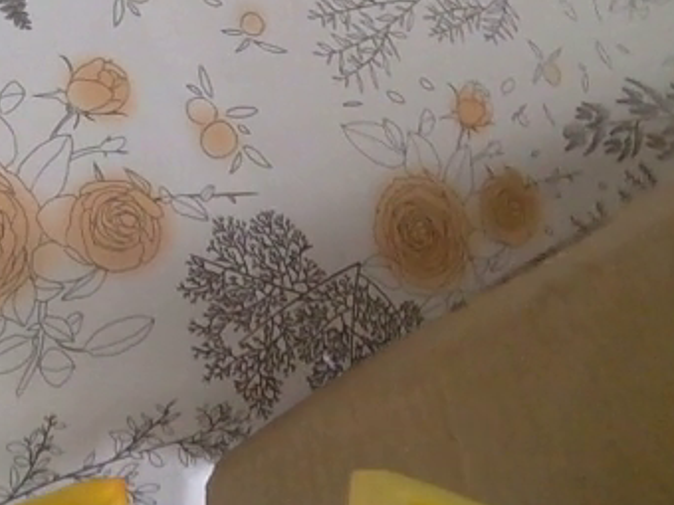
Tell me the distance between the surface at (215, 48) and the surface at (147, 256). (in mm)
70

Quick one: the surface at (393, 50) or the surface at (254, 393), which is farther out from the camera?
surface at (393, 50)

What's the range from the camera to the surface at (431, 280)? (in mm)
264

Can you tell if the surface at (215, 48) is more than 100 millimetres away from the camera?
Yes.

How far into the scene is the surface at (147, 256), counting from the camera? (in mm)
211

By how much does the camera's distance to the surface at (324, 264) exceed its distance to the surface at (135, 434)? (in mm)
42

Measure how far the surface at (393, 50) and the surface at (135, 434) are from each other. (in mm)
158

